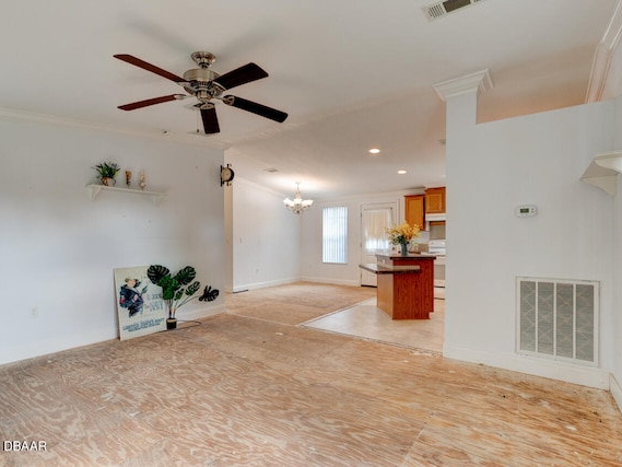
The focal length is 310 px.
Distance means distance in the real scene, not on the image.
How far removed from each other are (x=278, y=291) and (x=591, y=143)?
6101mm

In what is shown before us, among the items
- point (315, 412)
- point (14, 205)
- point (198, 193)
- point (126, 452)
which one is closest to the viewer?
point (126, 452)

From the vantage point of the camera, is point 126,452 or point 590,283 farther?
point 590,283

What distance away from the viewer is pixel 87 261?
12.3 feet

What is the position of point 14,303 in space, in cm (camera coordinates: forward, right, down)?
(325, -308, 73)

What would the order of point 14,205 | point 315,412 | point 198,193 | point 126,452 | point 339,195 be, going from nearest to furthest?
point 126,452 → point 315,412 → point 14,205 → point 198,193 → point 339,195

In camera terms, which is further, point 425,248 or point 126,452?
point 425,248

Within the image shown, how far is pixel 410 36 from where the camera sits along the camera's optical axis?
2385 millimetres

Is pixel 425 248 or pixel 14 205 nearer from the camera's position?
pixel 14 205

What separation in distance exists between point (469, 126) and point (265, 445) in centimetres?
318

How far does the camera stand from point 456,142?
3147mm

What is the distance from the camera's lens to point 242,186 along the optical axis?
7.58m

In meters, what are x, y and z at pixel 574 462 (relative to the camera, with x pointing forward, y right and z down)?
(1.71, 1.43, 1.24)

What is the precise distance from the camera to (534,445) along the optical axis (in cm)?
185

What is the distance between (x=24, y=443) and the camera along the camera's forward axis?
190 centimetres

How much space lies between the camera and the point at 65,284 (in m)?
3.58

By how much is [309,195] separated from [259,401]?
6.84 metres

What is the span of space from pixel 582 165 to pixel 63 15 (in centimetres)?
399

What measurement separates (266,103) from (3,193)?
9.43 ft

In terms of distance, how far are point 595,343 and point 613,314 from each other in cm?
29

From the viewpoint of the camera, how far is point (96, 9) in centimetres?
200

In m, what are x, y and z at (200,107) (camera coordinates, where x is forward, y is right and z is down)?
(2.60, -0.92, -1.04)

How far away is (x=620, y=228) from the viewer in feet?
7.47
